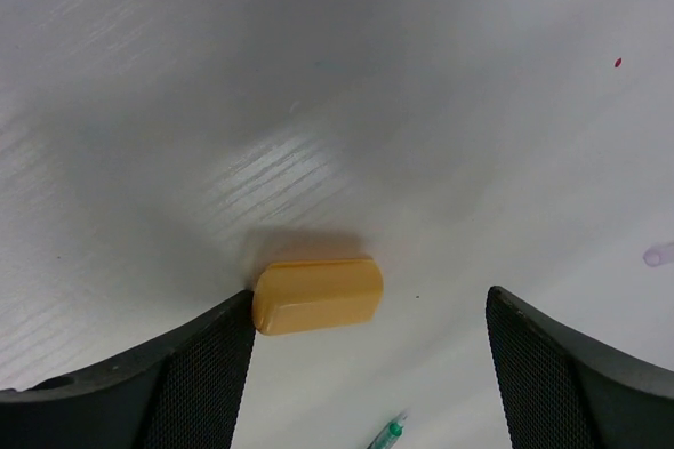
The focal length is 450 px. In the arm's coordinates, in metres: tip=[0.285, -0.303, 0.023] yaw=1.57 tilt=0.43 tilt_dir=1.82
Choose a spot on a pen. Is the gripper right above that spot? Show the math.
Pen: at (392, 433)
Spot straight below the gripper: (366, 297)
Gap right in the image ≈ 0.018 m
Gap up in the image ≈ -0.151 m
Image right, in the arm's axes = (cos(yaw), sin(yaw)) = (cos(1.57), sin(1.57)) = (0.001, 1.000)
Image up, in the arm's axes = (-sin(yaw), cos(yaw)) = (-1.000, 0.001)
Move = gap right · image right + gap up · image up = 0.018 · (0.001, 1.000) + (-0.151) · (-1.000, 0.001) = (0.151, 0.018) m
Goal = tip + move = (0.285, -0.303) + (0.151, 0.018) = (0.436, -0.285) m
Distance to move = √(0.151² + 0.018²) = 0.152 m
Lined up (within 0.02 m)? 0.152 ≥ 0.02, so no
